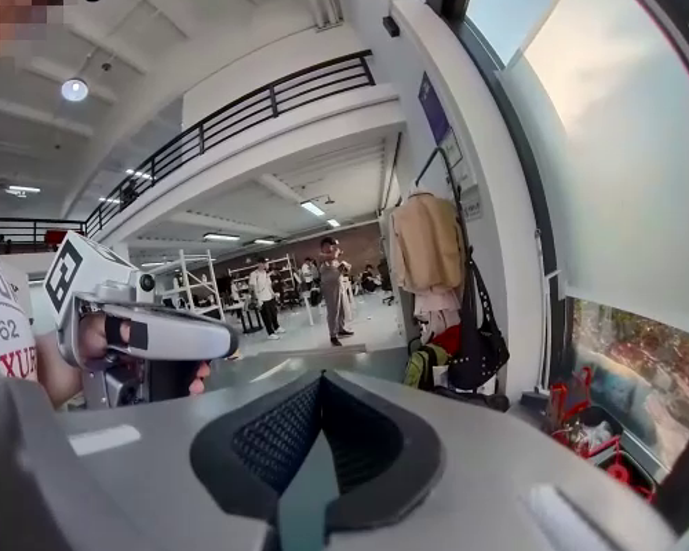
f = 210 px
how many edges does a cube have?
twelve edges
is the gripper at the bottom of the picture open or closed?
looks closed at the tips
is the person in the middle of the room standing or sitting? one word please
standing
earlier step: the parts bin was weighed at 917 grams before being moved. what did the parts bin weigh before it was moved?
it weighed 917 grams.
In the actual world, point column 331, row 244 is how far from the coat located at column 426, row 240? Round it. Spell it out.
seven feet
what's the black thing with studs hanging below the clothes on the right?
it's a black bag with a strap.
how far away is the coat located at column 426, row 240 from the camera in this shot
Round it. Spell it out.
five feet
